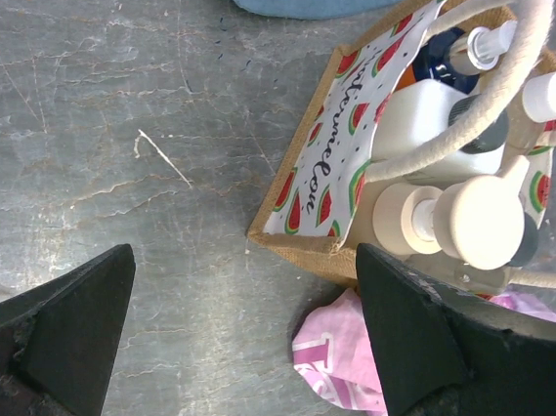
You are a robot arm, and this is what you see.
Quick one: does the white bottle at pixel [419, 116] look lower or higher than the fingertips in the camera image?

higher

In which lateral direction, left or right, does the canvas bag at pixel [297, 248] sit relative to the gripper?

right

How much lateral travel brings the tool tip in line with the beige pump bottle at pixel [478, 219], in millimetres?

right: 115 millimetres

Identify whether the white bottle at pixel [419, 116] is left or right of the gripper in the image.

right

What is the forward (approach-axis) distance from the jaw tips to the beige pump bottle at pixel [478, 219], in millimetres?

31 millimetres

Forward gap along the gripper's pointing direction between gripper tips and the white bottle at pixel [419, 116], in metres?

0.108 metres

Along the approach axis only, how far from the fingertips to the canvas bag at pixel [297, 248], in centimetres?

6.7 centimetres

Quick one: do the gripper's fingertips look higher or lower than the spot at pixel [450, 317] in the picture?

higher

